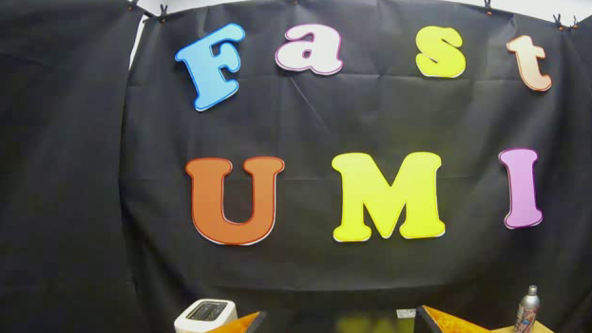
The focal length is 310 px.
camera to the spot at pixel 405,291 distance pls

Around 0.741 meters

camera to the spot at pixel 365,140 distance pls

Around 0.852 meters

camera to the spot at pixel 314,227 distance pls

Around 0.813 meters

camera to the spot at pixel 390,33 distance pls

Around 0.904 meters

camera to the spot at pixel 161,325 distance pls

Around 0.809 meters

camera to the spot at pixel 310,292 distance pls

Around 0.775 meters

